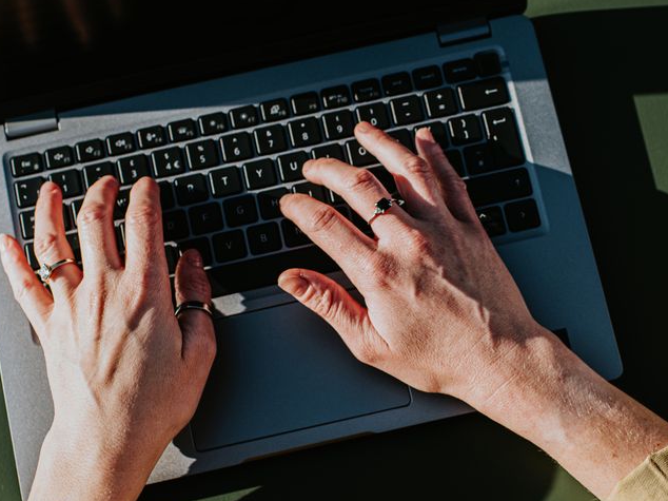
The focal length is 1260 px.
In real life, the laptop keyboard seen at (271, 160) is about eleven inches long.
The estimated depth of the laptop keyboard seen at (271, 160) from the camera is twenty-seven inches.
